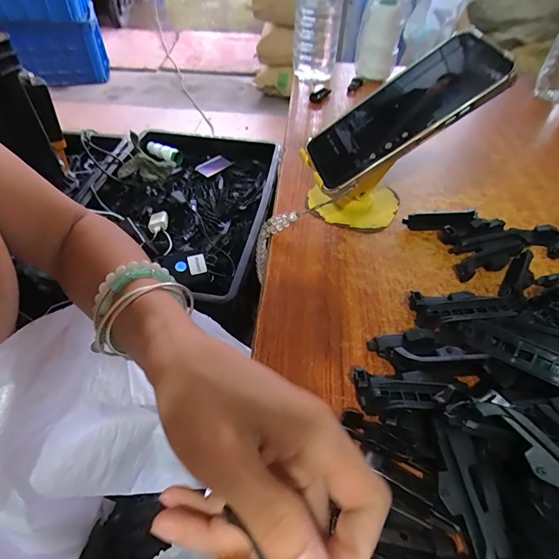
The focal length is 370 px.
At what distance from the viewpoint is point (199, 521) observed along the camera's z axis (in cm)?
15.2

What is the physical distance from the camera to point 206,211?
911 millimetres

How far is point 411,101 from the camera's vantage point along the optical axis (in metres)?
0.314

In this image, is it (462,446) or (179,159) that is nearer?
(462,446)

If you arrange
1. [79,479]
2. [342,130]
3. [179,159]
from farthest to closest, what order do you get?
[179,159] → [342,130] → [79,479]

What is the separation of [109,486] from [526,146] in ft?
2.058

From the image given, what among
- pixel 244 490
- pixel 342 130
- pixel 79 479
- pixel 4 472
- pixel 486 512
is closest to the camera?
pixel 244 490

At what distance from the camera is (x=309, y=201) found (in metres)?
0.393

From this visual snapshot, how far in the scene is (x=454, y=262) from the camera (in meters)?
0.335

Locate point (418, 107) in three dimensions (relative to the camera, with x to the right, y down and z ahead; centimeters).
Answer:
(11.6, -14.4, 30.8)

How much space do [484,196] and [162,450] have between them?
433 mm

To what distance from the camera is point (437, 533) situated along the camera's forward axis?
0.185 m

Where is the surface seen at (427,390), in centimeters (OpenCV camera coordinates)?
(9.2, 6.9, 23.1)

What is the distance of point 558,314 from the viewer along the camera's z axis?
0.819ft

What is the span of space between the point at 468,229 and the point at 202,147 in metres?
0.894

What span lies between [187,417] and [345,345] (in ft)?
0.510

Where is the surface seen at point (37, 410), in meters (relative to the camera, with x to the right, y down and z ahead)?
(-0.184, 0.099, 0.280)

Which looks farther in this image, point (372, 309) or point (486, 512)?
point (372, 309)

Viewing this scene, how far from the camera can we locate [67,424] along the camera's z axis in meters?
0.304

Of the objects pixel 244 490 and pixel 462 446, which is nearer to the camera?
pixel 244 490

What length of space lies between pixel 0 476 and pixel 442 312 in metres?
0.323

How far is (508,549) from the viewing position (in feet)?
0.601

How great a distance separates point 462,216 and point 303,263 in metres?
0.165
